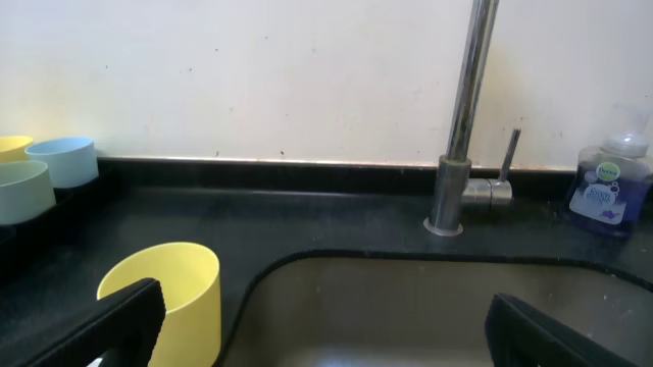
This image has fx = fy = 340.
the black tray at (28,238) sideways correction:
0.319 metres left.
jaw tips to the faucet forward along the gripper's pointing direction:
0.273 metres.
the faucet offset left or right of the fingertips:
0.153 metres right.
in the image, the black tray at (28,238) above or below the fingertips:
Above.
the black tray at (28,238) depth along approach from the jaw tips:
0.208 metres.
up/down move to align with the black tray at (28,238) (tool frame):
0.138 metres down.
